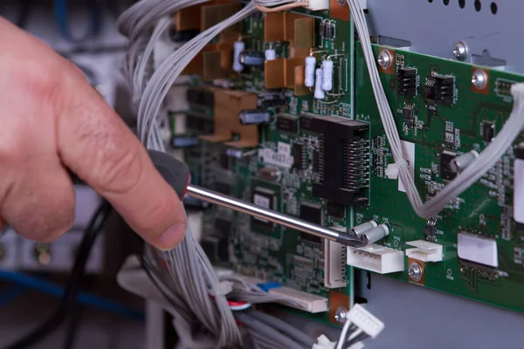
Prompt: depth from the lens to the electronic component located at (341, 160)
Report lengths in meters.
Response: Approximately 0.690 meters

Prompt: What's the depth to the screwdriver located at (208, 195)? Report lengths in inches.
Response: Approximately 26.5 inches

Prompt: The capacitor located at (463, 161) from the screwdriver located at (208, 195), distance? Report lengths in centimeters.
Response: Approximately 13.5 centimeters

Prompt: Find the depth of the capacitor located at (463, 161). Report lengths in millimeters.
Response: Approximately 617 millimeters

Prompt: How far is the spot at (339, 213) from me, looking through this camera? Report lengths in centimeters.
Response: Approximately 70.7 centimeters

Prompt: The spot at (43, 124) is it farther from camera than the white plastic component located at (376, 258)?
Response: No

